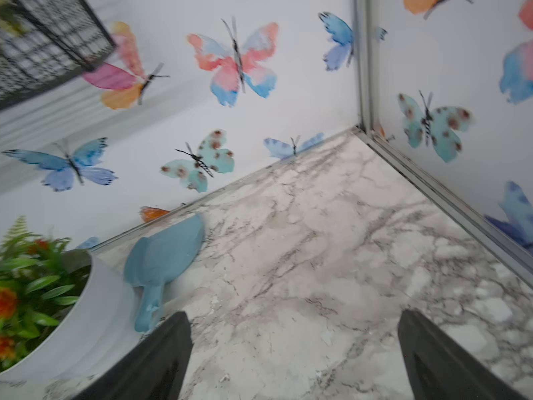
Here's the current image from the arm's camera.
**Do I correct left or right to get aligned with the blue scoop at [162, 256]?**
Left.

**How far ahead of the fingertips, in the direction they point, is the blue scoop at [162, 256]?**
Approx. 10 in.

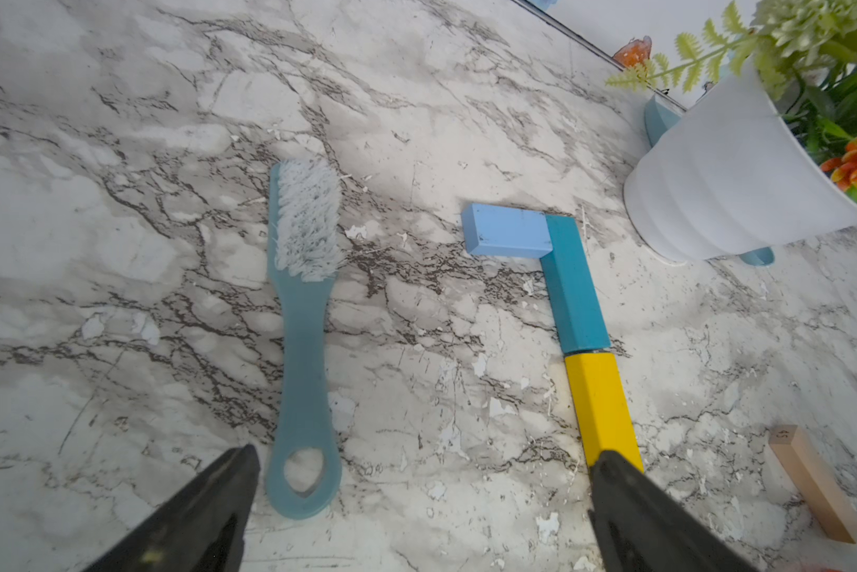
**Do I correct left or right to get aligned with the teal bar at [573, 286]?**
Right.

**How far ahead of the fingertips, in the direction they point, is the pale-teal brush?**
Approx. 3 in.

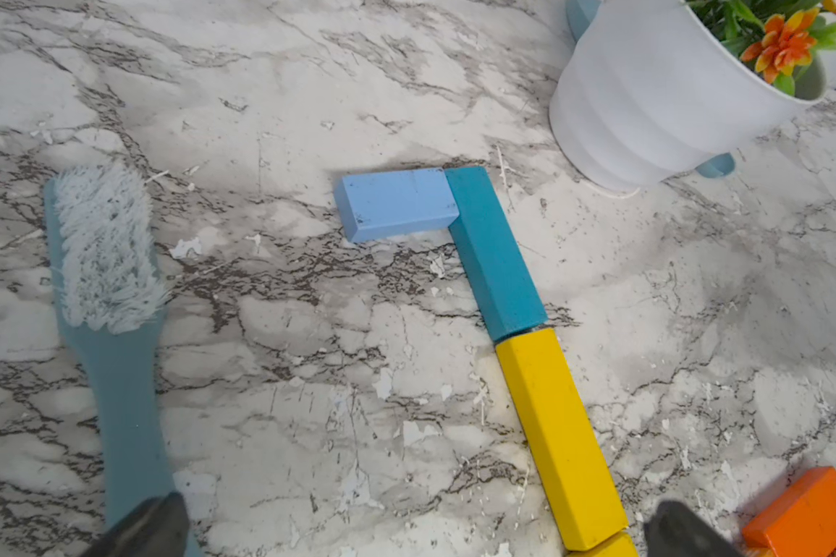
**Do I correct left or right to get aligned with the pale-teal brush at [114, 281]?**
Left.

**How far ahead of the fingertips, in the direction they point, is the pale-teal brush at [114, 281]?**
Approx. 4 in.

